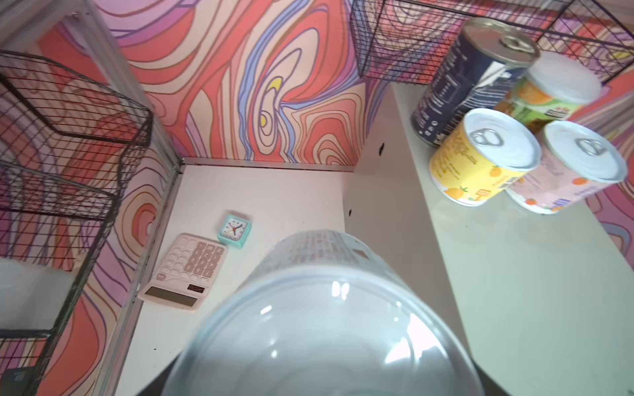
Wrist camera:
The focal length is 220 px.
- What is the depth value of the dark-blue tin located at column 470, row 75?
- Around 0.212m.
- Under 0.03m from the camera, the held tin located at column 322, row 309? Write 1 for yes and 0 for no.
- 0
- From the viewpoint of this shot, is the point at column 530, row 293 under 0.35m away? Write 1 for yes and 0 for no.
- 1
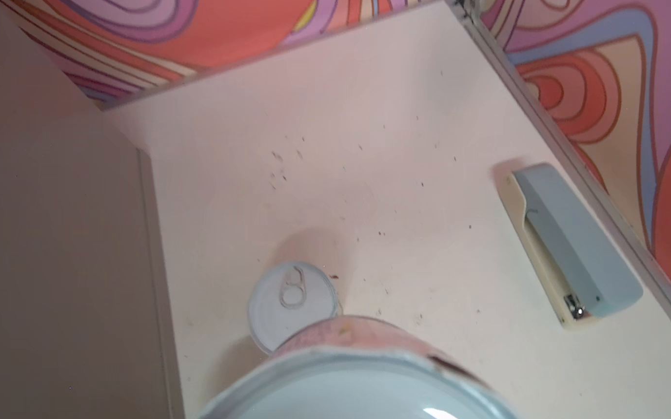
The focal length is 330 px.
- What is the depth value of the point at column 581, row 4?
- Around 0.369m.
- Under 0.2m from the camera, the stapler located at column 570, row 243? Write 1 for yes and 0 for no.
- 0
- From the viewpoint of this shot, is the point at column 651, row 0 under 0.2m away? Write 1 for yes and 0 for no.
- 0
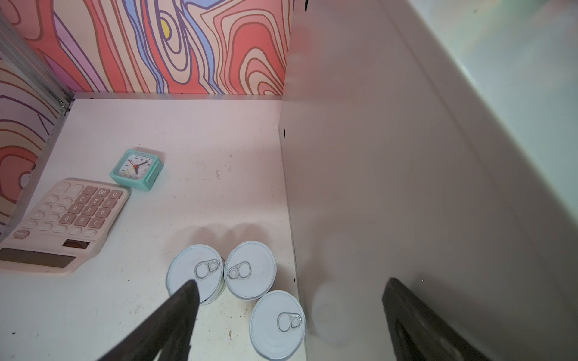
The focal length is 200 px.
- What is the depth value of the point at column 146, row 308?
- Around 0.304m.
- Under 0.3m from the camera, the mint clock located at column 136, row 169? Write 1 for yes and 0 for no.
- 0
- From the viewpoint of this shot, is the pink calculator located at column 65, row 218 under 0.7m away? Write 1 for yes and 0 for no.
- 1
